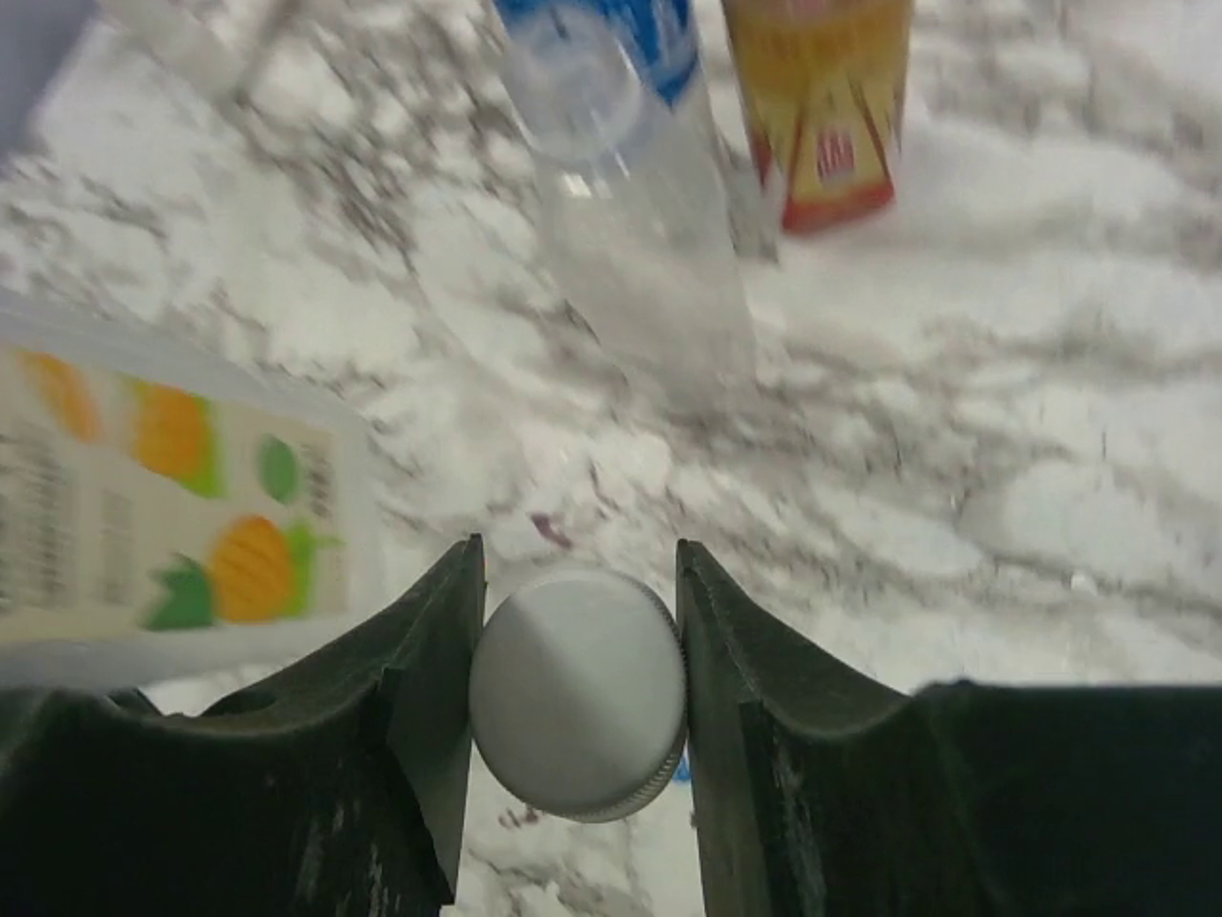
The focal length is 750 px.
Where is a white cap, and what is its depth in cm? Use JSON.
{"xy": [579, 679], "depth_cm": 11.7}
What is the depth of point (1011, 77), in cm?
34.5
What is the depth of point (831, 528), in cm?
33.2
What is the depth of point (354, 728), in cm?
6.9
